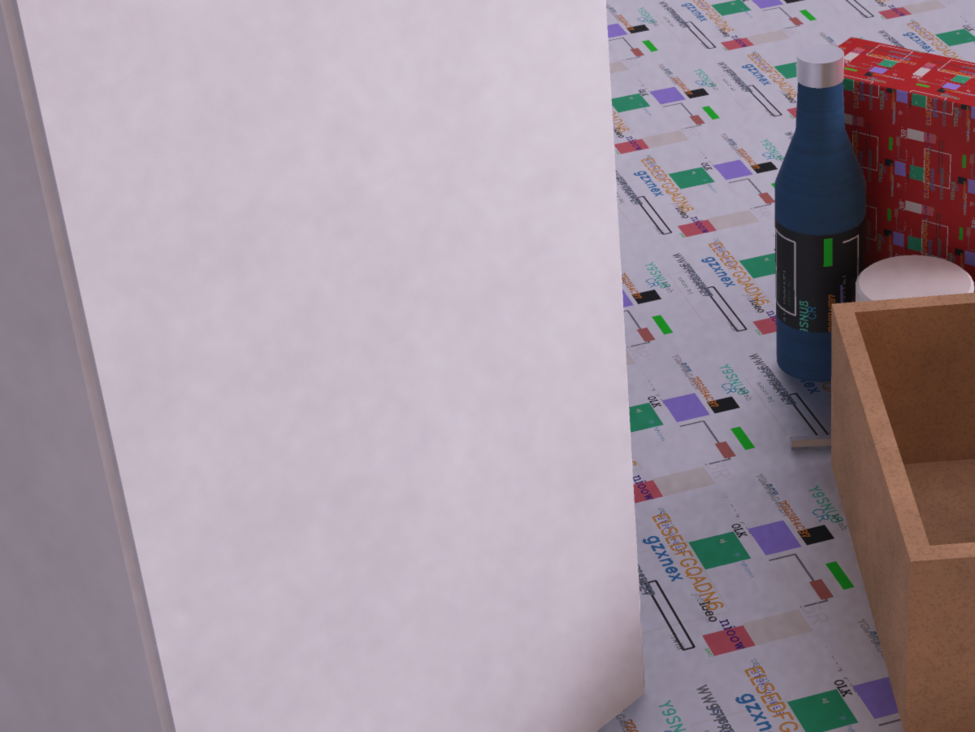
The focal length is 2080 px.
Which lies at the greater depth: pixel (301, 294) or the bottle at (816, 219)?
the bottle at (816, 219)
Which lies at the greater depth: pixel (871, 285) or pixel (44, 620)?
pixel (871, 285)
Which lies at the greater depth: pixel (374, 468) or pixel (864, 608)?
pixel (864, 608)
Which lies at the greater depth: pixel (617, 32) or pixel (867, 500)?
pixel (617, 32)
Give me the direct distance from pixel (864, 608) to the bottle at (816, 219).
~0.28 m
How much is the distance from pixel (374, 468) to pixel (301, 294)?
~0.11 m
